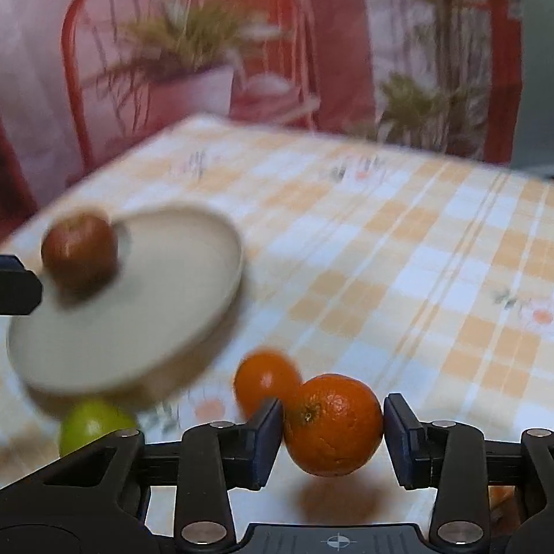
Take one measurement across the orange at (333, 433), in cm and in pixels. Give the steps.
True size ≈ 3.4 cm
Edge pixels: (333, 374), (333, 476)
Size in the image = 476 − 374 = 102 px
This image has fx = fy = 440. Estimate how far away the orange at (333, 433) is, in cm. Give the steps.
Distance = focal length × true size / size in the image = 440 × 3.4 / 102 = 14.7 cm
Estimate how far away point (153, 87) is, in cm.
59.4
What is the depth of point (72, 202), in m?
0.461
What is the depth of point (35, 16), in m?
0.426
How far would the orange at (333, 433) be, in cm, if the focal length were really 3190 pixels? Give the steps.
Distance = focal length × true size / size in the image = 3190 × 3.4 / 102 = 106.3 cm
